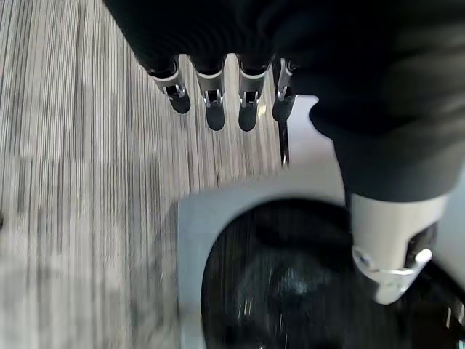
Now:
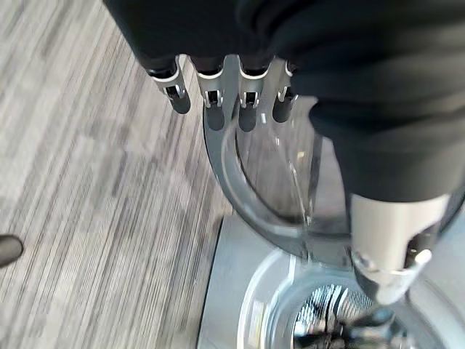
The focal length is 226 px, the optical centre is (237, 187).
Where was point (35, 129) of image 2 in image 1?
out of view
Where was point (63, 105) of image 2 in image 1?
out of view
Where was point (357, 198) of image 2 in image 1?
on the gripper
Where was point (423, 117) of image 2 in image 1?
on the gripper
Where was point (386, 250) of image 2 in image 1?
on the gripper
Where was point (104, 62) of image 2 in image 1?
out of view
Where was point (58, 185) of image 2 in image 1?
out of view
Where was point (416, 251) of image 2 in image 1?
on the gripper
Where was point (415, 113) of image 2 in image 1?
on the gripper
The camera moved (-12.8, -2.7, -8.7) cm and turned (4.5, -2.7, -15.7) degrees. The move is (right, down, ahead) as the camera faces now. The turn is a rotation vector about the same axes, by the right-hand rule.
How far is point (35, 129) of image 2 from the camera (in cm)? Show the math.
Match in image 1: out of view, so can't triangulate
Depth ≈ 54.9 cm
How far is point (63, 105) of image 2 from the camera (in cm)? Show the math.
Match in image 1: out of view, so can't triangulate
Depth ≈ 58.5 cm
